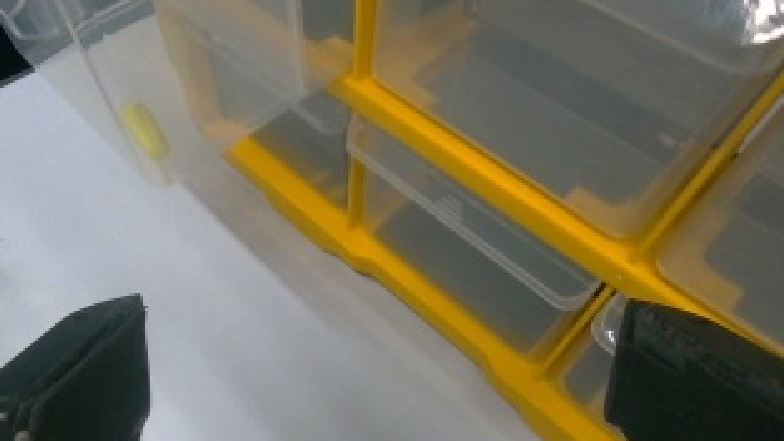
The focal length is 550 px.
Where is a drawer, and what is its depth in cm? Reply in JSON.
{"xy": [517, 284], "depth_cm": 21.6}
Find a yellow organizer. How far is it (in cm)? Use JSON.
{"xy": [527, 377], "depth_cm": 24.9}
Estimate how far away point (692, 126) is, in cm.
13.3
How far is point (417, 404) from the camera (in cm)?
27.1
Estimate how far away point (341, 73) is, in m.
0.213
